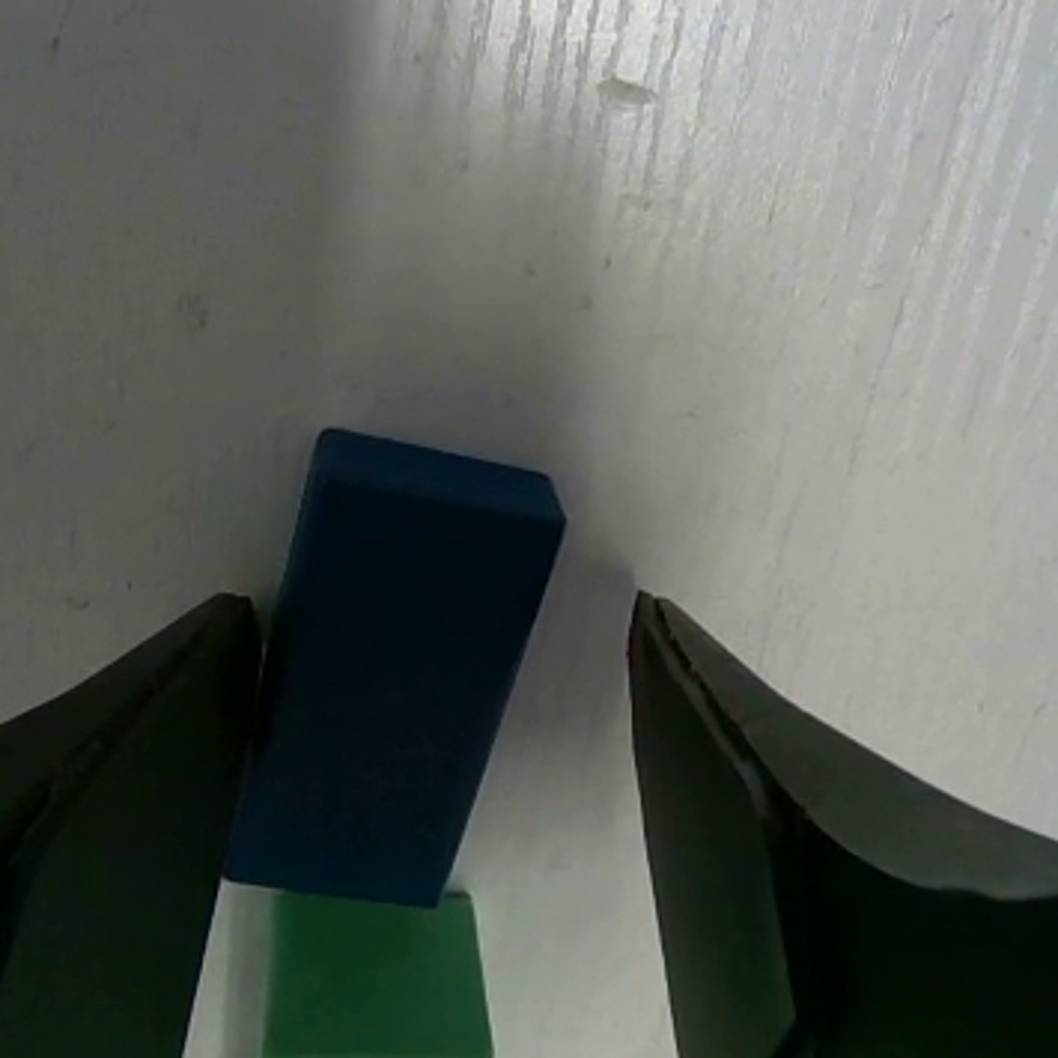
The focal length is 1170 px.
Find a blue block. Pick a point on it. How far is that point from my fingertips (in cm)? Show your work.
Where the fingertips would meet: at (439, 621), depth ~ 14.9 cm
Blue block: at (418, 549), depth ~ 13.4 cm
Ahead = object depth - fingertip depth = 13.4 - 14.9 = -1.5 cm
Right of the fingertips ~ -0.2 cm
Down from the fingertips ~ -1.0 cm
Total distance = sqrt(ahead**2 + right**2 + down**2) = sqrt((-1.5)**2 + (-0.2)**2 + (-1.0)**2) = 1.8 cm
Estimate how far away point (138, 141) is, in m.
0.125
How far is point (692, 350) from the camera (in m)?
0.143
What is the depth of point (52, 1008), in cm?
8.2
